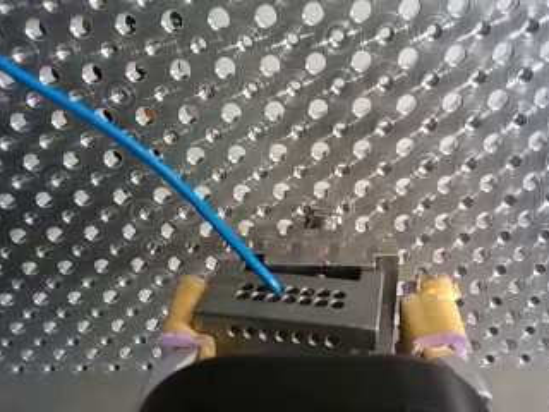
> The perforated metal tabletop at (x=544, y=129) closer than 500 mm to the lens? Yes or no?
Yes.
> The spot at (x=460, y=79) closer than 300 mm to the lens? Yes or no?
Yes.
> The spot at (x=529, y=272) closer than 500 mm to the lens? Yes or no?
Yes.
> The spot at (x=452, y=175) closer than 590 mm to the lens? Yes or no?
Yes.
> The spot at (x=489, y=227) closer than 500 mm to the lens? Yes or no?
Yes.
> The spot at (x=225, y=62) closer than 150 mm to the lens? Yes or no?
No.
